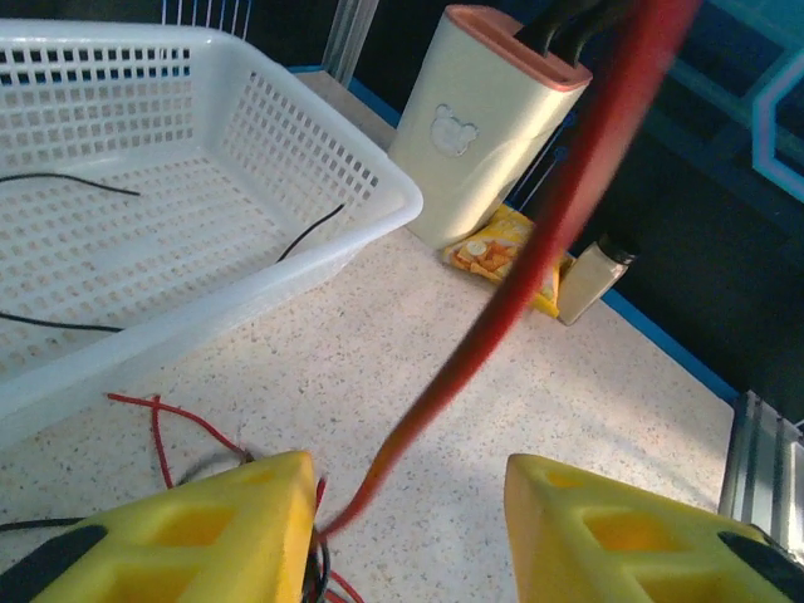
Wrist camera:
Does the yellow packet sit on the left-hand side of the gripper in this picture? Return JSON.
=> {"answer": false}
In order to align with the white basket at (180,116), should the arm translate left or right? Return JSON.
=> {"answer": "left"}
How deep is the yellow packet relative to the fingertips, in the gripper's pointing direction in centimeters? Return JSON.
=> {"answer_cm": 40.7}
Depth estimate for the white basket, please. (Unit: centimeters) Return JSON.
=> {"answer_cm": 43.9}
